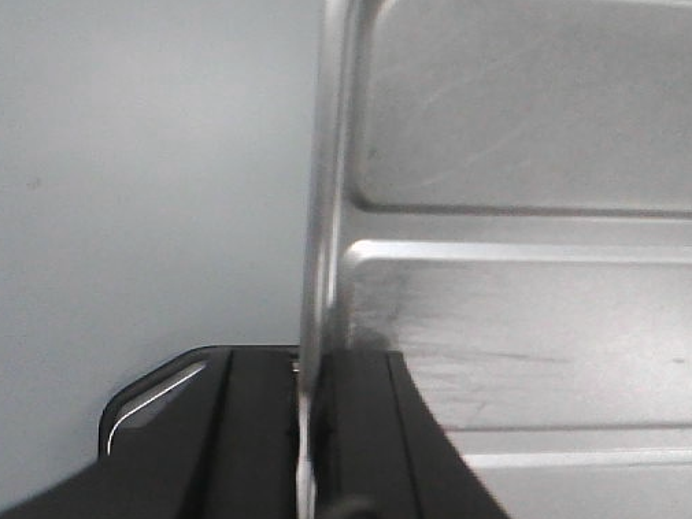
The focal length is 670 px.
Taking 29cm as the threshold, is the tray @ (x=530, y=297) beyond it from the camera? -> No.
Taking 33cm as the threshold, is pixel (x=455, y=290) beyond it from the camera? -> No.
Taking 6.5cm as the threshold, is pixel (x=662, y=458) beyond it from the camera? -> Yes.
